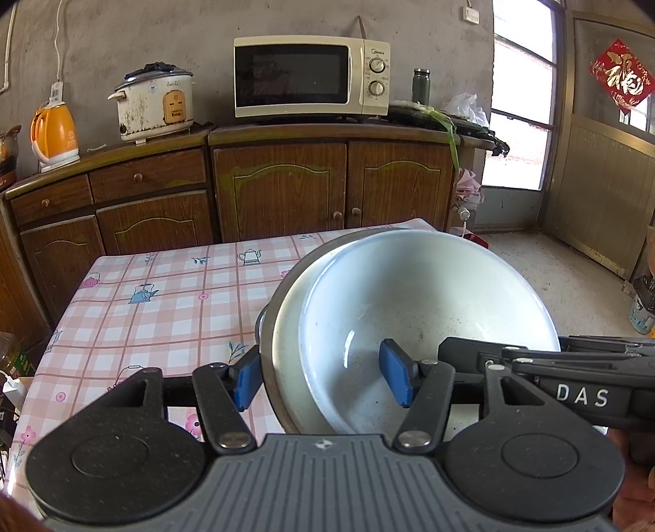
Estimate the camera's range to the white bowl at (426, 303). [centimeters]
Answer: 16.2 cm
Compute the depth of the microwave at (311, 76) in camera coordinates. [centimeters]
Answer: 71.1 cm
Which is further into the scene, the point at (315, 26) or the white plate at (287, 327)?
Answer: the point at (315, 26)
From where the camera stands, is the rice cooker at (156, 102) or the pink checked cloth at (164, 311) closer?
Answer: the pink checked cloth
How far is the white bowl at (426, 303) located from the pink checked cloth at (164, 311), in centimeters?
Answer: 45.6 cm
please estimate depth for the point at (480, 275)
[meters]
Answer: 0.154 m
